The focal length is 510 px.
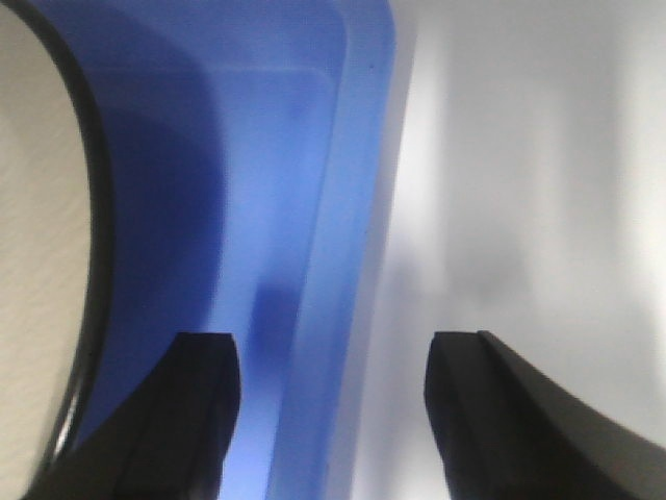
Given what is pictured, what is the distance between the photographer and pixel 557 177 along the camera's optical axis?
16.8 cm

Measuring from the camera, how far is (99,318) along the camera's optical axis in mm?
98

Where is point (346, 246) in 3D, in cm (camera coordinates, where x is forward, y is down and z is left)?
(13.8, 0.4, -0.4)

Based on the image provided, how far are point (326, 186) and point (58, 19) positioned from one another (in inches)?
4.74

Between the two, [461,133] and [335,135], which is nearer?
[335,135]

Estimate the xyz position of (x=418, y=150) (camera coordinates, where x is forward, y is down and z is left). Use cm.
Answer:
(18.0, -2.9, -3.0)

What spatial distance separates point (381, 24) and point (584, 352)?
0.372 feet

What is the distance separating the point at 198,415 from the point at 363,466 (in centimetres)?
8.7

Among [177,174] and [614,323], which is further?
[177,174]

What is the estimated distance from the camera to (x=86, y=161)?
4.27 inches

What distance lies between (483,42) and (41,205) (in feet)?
0.499

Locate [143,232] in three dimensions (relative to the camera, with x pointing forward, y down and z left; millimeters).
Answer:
(178, 0, 65)

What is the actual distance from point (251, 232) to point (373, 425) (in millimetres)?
71

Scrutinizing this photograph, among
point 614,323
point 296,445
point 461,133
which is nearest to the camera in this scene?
point 296,445

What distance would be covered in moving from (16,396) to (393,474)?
100mm

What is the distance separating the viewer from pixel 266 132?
179 millimetres

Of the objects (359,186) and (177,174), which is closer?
(359,186)

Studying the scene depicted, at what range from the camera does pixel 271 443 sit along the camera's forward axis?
149 millimetres

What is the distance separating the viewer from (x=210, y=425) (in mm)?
84

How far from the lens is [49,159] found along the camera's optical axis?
123 millimetres

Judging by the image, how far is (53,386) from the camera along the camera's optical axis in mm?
101

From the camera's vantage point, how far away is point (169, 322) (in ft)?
0.545

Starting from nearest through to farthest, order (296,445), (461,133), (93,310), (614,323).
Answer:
(93,310) < (296,445) < (614,323) < (461,133)
